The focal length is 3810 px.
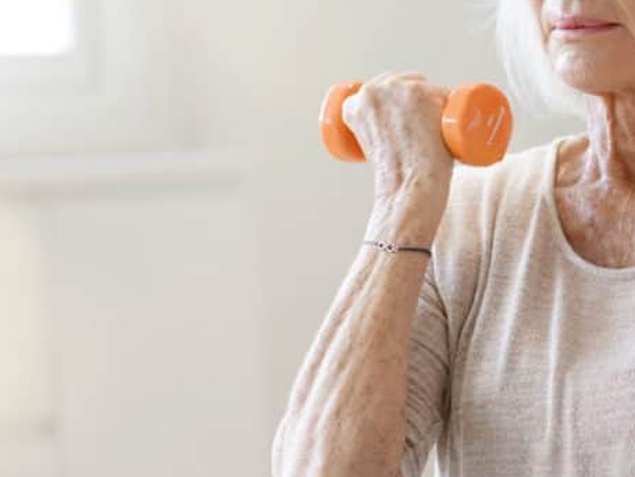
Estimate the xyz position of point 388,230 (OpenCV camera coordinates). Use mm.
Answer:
(58, -7, 3109)

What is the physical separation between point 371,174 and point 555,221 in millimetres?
3183

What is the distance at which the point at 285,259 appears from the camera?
253 inches

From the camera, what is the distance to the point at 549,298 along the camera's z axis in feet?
10.4

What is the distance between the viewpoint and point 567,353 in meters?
3.08

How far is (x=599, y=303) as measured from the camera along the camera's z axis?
311 cm

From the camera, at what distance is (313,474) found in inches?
118

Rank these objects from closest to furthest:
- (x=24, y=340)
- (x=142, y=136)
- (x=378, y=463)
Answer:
(x=378, y=463) → (x=24, y=340) → (x=142, y=136)

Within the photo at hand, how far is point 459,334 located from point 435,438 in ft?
0.34

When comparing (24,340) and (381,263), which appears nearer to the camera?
(381,263)

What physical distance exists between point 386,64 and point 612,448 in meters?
3.64

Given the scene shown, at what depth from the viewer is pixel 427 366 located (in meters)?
3.15

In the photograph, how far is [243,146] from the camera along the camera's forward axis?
637 cm

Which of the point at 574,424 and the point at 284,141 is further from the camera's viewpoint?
the point at 284,141

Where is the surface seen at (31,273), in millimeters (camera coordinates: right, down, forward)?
(-390, 47, 5223)

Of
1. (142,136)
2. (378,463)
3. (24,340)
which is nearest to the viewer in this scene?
(378,463)

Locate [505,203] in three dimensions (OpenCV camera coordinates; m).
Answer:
(0.16, -0.03, 3.33)

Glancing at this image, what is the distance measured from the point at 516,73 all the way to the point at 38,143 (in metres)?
2.51

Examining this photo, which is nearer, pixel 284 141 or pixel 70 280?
pixel 70 280

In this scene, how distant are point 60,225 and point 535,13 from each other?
2049 millimetres

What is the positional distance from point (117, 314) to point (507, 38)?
6.17 ft

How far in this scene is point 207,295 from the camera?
5.57 m

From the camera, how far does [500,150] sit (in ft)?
10.4
